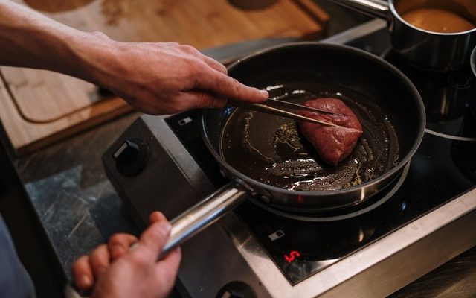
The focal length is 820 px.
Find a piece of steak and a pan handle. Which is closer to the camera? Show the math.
Piece of steak: pixel (332, 135), depth ≈ 99.2 cm
Pan handle: pixel (204, 214), depth ≈ 87.8 cm
Compare the depths: 87.8 < 99.2
Answer: pan handle
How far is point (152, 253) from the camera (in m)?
0.825
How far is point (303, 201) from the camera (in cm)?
90.6
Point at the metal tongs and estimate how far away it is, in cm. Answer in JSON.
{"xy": [282, 112], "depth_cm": 99.0}
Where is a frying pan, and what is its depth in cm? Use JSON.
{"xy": [262, 132], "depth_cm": 105.0}
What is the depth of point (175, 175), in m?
1.018
